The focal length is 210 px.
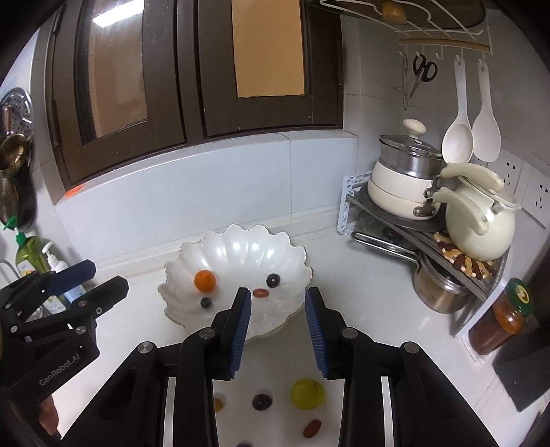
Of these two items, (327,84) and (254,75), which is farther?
(327,84)

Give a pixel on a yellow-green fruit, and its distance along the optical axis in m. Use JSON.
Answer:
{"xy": [307, 393], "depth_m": 0.218}

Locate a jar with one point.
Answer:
(508, 316)

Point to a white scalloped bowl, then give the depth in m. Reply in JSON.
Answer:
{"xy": [240, 248], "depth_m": 0.479}

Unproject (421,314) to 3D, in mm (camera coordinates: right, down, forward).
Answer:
(291, 157, 337)

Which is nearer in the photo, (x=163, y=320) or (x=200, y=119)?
(x=163, y=320)

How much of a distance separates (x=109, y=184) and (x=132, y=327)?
0.303 metres

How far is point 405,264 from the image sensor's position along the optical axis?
0.451 meters

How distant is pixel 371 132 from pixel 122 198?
2.032 feet

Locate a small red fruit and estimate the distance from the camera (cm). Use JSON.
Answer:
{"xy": [261, 292], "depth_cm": 39.0}

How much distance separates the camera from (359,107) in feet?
1.391

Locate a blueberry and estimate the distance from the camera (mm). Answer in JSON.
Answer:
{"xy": [206, 303], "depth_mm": 371}

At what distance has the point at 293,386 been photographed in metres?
0.236

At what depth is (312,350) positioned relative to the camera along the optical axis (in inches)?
12.24

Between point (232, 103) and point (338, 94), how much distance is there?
0.908 feet

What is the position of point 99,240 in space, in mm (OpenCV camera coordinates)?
(-436, 9, 382)

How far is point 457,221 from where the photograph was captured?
26.8cm

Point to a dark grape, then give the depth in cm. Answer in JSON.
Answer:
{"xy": [262, 401], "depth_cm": 22.6}

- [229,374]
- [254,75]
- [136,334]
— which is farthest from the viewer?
[254,75]

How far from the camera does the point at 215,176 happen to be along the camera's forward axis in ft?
1.368

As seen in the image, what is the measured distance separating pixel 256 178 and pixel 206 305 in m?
0.283

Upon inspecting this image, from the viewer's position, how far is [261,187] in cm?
46.8

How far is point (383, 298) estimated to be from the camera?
1.256 ft
